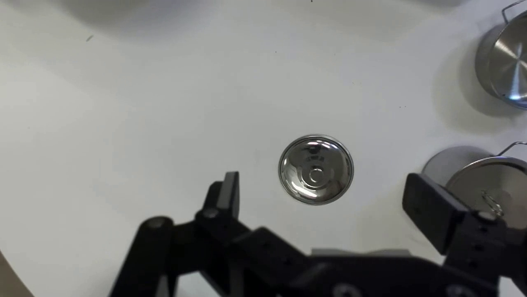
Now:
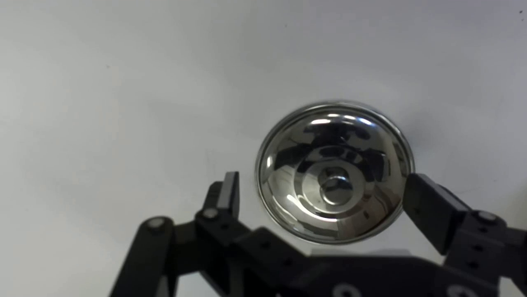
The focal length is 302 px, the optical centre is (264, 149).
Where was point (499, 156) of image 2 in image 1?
[396, 169]
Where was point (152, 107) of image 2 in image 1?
[236, 129]
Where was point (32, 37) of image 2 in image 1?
[182, 89]
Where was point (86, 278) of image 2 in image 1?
[179, 217]
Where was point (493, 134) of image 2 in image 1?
[394, 159]
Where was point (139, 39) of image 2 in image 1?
[236, 98]
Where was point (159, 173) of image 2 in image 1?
[233, 162]
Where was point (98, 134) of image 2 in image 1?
[205, 139]
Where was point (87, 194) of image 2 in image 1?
[191, 169]
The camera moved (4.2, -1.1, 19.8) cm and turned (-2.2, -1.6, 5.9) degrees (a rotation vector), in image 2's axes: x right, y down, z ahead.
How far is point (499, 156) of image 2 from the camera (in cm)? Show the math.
Match in image 1: (396, 169)
Lens distortion: small
Without the rotation = (396, 169) rotated by (2.2, 1.6, -5.9) degrees = (407, 143)
Parallax in x = 407 - 499 = -92 px
Pixels from centre = 407 - 264 = 143 px
Depth = (focal length * move right - pixels from centre * move ahead) / parallax = (302 * 4.2 - 143 * 19.8) / (-92) = (1268.4 - 2831.4) / (-92) = -1563 / (-92) = 17.0 cm
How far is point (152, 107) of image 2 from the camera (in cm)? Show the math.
Match in image 1: (236, 129)
Lens distortion: small
Without the rotation = (236, 129) rotated by (2.2, 1.6, -5.9) degrees = (242, 120)
Parallax in x = 242 - 152 = 90 px
Pixels from centre = 242 - 264 = -22 px
Depth = (focal length * move right - pixels from centre * move ahead) / parallax = (302 * 4.2 - (-22) * 19.8) / 90 = (1268.4 - (-435.6)) / 90 = 1704 / 90 = 18.9 cm
